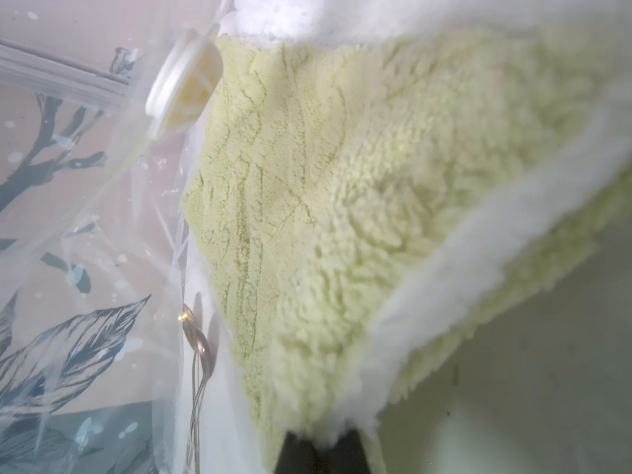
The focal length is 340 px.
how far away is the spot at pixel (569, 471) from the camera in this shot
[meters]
0.106 m
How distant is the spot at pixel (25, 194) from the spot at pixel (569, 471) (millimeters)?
641 mm
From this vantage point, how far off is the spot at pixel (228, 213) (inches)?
9.4 in
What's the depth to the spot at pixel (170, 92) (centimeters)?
12.2 cm
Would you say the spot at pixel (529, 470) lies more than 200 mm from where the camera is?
no
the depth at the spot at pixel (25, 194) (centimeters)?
49.0 cm
